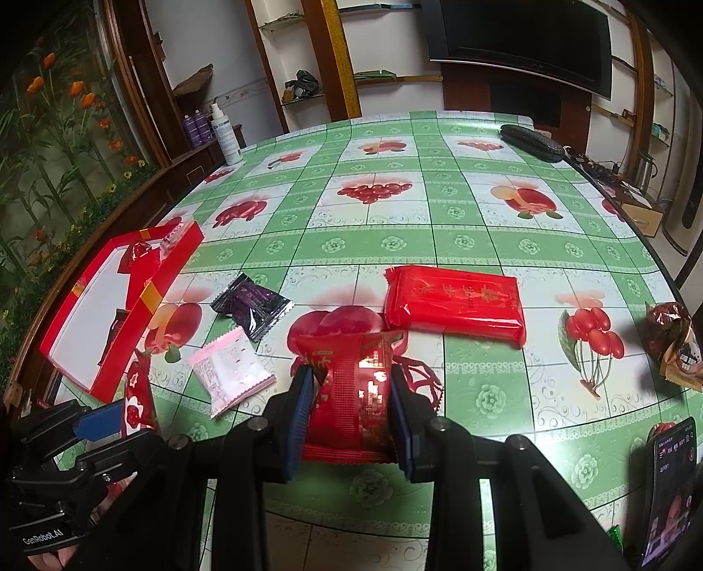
width (the black sachet near (251, 305)) = 4 centimeters
3D distance between the black sachet near (251, 305) and the glossy red packet near (352, 391) = 14 centimeters
direct distance the large red pack near (455, 303)–the pink sachet near (231, 378) = 16 centimeters
